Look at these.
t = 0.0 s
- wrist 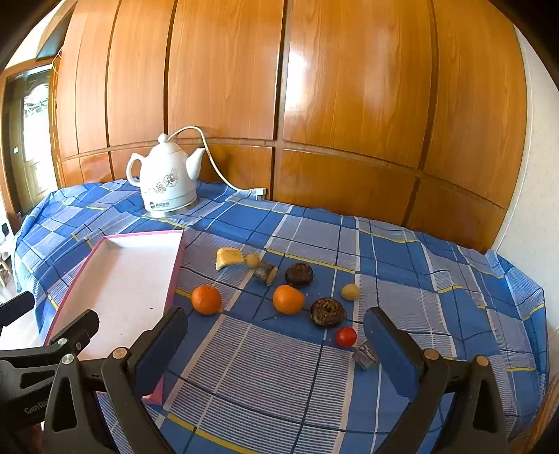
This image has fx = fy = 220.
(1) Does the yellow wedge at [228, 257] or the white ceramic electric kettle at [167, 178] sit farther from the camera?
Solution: The white ceramic electric kettle
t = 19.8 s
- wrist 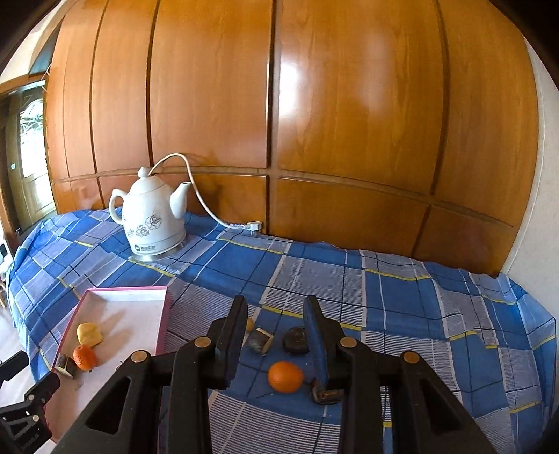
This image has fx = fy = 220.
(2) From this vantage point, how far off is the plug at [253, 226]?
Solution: 522 millimeters
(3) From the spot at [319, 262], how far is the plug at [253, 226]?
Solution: 184 millimeters
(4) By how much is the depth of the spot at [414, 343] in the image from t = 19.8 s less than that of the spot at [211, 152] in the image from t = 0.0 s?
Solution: 308 millimeters
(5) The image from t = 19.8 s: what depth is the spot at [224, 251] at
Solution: 461 millimeters
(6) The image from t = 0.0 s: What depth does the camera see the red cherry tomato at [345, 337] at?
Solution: 230 millimeters
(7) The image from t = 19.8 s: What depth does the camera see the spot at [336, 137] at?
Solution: 394 millimeters
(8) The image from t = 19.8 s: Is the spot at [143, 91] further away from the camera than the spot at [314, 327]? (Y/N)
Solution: Y
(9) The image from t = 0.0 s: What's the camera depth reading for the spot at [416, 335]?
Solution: 243 millimeters
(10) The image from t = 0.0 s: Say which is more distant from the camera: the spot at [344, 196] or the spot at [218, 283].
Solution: The spot at [344, 196]
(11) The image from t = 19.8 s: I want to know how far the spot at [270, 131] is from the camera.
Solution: 427 millimeters
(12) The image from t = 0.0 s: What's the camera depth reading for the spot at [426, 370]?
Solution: 54 millimeters
